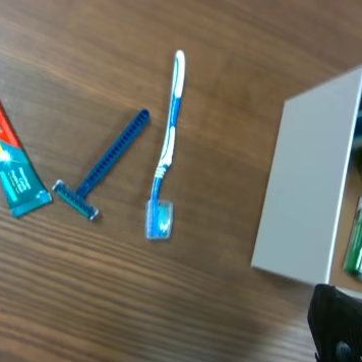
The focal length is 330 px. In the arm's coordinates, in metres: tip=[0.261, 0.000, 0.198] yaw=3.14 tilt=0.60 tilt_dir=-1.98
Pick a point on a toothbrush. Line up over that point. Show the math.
Toothbrush: at (166, 147)
Going straight down, the gripper lands at: (89, 240)
Error right in the picture ~ 0.069 m
Error up in the picture ~ 0.088 m
Picture right, in the arm's axes = (cos(yaw), sin(yaw)) = (cos(3.14), sin(3.14)) = (-1.000, 0.002)
Picture up, in the arm's axes = (-sin(yaw), cos(yaw)) = (-0.002, -1.000)
Move = error right * picture right + error up * picture up = 0.069 * (-1.000, 0.002) + 0.088 * (-0.002, -1.000) = (-0.069, -0.088) m
New position = tip + move = (0.261, 0.000) + (-0.069, -0.088) = (0.192, -0.088) m
Length of the move = sqrt((-0.069)**2 + (-0.088)**2) = 0.112 m
Lined up before the move (within 0.02 m)? 0.112 >= 0.02, so no
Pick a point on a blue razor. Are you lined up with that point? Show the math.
Blue razor: at (104, 167)
Going straight down, the gripper lands at: (89, 240)
Error right in the picture ~ 0.010 m
Error up in the picture ~ 0.067 m
Picture right, in the arm's axes = (cos(yaw), sin(yaw)) = (cos(3.14), sin(3.14)) = (-1.000, 0.002)
Picture up, in the arm's axes = (-sin(yaw), cos(yaw)) = (-0.002, -1.000)
Move = error right * picture right + error up * picture up = 0.010 * (-1.000, 0.002) + 0.067 * (-0.002, -1.000) = (-0.010, -0.067) m
New position = tip + move = (0.261, 0.000) + (-0.010, -0.067) = (0.251, -0.067) m
Length of the move = sqrt((-0.010)**2 + (-0.067)**2) = 0.068 m
Lined up (within 0.02 m)? 0.068 >= 0.02, so no
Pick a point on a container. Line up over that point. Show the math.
Container: at (305, 193)
Going straight down, the gripper lands at: (89, 240)
Error right in the picture ~ 0.180 m
Error up in the picture ~ 0.044 m
Picture right, in the arm's axes = (cos(yaw), sin(yaw)) = (cos(3.14), sin(3.14)) = (-1.000, 0.002)
Picture up, in the arm's axes = (-sin(yaw), cos(yaw)) = (-0.002, -1.000)
Move = error right * picture right + error up * picture up = 0.180 * (-1.000, 0.002) + 0.044 * (-0.002, -1.000) = (-0.180, -0.044) m
New position = tip + move = (0.261, 0.000) + (-0.180, -0.044) = (0.081, -0.044) m
Length of the move = sqrt((-0.180)**2 + (-0.044)**2) = 0.185 m
Lined up before the move (within 0.02 m)? 0.185 >= 0.02, so no
